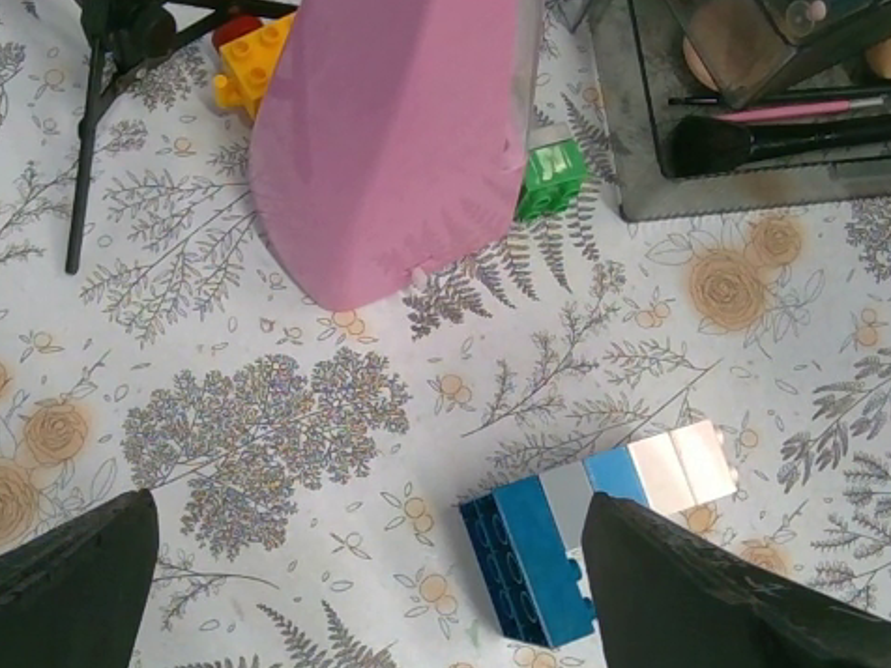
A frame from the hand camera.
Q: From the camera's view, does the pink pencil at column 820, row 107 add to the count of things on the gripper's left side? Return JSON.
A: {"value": "no"}
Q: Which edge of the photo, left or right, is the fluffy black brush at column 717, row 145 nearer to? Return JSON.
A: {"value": "right"}
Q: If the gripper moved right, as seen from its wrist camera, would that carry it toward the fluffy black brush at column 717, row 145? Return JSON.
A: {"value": "yes"}
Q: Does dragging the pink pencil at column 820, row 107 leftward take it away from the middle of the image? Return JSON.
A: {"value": "no"}
